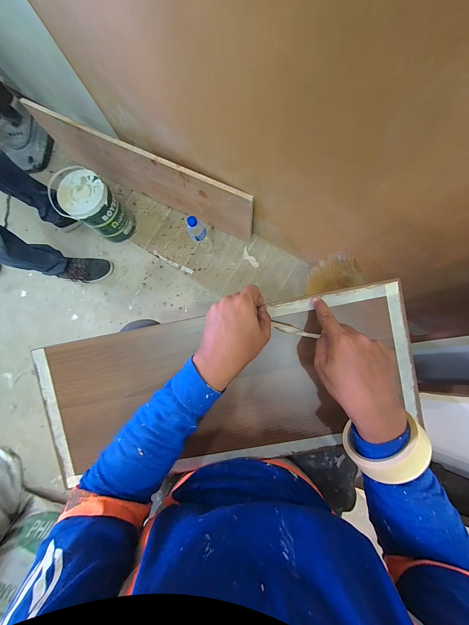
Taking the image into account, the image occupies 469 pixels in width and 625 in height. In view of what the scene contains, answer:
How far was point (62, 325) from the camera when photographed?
895mm

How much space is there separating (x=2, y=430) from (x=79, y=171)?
110.0 cm

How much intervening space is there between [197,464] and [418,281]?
0.704 m

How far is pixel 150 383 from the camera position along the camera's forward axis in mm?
361

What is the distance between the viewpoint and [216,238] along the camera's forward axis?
0.887m

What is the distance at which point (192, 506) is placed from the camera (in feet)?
0.861

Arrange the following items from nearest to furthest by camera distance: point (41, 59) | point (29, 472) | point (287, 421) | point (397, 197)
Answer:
point (287, 421), point (397, 197), point (41, 59), point (29, 472)

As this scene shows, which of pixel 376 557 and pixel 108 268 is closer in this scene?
pixel 376 557

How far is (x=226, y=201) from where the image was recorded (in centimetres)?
70.5

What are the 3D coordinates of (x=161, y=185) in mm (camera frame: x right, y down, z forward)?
(-280, -489, 792)

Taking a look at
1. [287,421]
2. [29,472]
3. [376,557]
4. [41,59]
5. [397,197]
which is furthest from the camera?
[29,472]

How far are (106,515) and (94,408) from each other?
0.190m

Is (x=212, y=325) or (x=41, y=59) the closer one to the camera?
(x=212, y=325)

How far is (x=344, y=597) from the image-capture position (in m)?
0.178

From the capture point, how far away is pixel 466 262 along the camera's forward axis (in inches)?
18.04

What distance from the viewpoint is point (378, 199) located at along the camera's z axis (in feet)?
1.351

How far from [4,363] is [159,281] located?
30.59 inches

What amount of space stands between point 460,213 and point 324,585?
54.4 cm

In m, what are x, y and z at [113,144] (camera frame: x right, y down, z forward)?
(-0.418, -0.577, 0.707)

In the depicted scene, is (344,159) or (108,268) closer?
(344,159)

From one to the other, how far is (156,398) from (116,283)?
2.602ft

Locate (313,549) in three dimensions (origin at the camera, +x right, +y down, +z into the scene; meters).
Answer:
(0.082, 0.246, 0.213)

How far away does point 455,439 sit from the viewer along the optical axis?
0.480m
